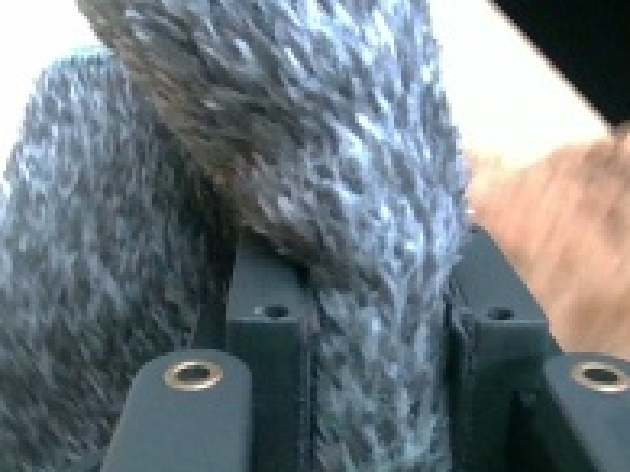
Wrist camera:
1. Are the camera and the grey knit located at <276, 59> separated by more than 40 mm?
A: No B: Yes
B
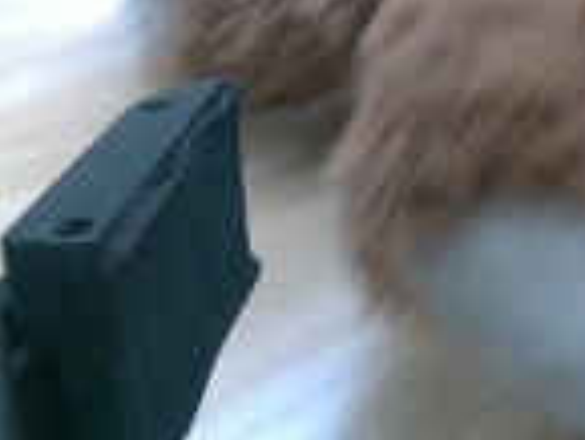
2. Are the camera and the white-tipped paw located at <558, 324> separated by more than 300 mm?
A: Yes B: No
B
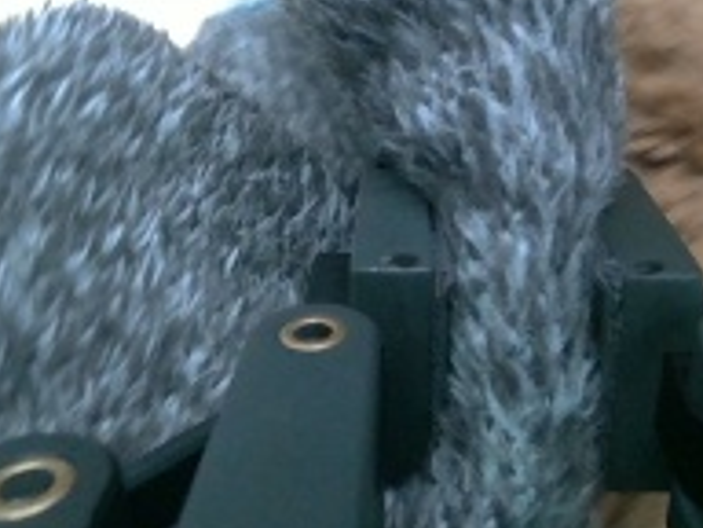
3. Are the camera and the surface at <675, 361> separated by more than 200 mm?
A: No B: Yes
A
